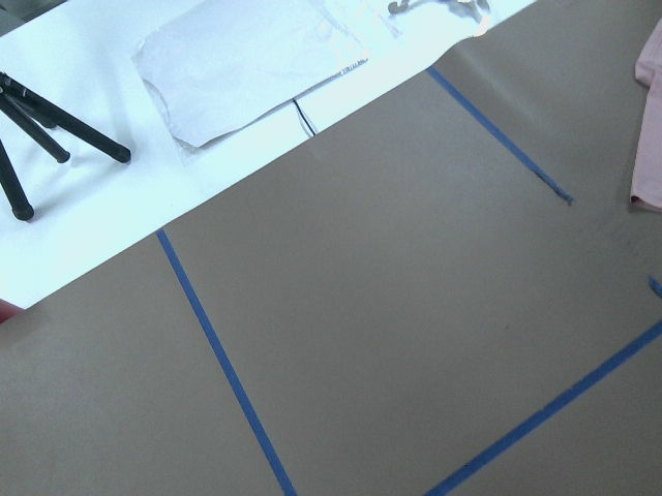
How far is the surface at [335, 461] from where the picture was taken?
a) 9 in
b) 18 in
b
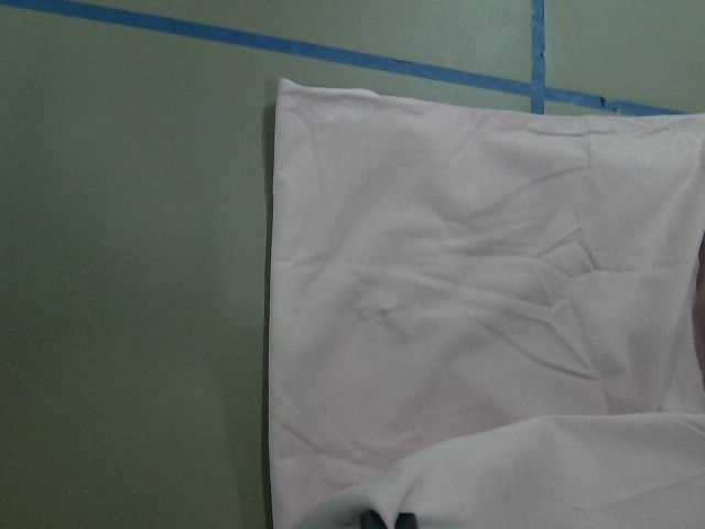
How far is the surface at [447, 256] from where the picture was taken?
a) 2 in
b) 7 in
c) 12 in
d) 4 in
c
